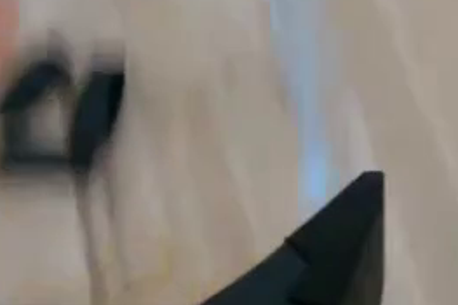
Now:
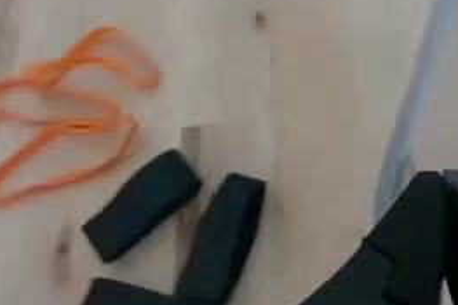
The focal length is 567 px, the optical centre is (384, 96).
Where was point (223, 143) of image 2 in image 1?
[80, 27]
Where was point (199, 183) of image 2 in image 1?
[67, 53]
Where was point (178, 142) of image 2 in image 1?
[42, 31]
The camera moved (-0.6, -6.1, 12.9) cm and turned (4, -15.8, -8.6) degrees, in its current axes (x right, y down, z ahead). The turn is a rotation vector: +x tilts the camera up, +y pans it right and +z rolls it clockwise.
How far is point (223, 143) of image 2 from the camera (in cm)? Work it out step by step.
Same point in image 1: (80, 27)
Lens distortion: small
Without the rotation = (80, 27) rotated by (-4, 15.8, 8.6) degrees = (269, 43)
Shift in y = 43 - 143 = -100 px
Pixels from centre = 43 - 96 = -53 px
Depth = (focal length * move down - pixels from centre * move ahead) / shift = (567 * (-6.1) - (-53) * 12.9) / (-100) = (-3458.7 - (-683.7)) / (-100) = -2775 / (-100) = 27.8 cm
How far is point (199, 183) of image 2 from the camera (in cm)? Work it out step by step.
Same point in image 1: (67, 53)
Lens distortion: small
Without the rotation = (67, 53) rotated by (-4, 15.8, 8.6) degrees = (255, 64)
Shift in y = 64 - 183 = -119 px
Pixels from centre = 64 - 96 = -32 px
Depth = (focal length * move down - pixels from centre * move ahead) / shift = (567 * (-6.1) - (-32) * 12.9) / (-119) = (-3458.7 - (-412.8)) / (-119) = -3045.9 / (-119) = 25.6 cm
